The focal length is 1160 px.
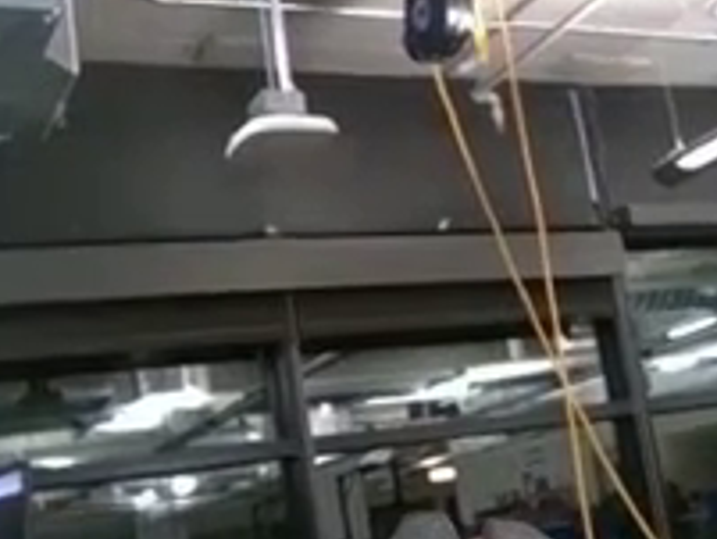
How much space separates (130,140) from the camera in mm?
3955

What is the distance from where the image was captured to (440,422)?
14.483ft

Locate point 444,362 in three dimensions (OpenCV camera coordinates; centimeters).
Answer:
(33.7, 36.8, 450.1)

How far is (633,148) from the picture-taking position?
5047 mm

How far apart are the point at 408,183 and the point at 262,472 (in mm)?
1247

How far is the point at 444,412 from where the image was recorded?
4.438 meters

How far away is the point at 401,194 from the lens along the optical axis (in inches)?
175.18

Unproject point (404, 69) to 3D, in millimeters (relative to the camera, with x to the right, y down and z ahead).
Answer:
(183, -765, 4549)

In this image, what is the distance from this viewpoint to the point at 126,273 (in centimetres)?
378.4

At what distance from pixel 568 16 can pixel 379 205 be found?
988 millimetres

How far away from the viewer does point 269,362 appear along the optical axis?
4180mm

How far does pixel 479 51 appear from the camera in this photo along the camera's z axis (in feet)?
14.159

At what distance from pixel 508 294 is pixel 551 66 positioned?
961 millimetres

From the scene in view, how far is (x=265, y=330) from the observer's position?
13.478ft

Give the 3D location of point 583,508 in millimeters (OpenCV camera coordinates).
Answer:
(904, 962, 4561)
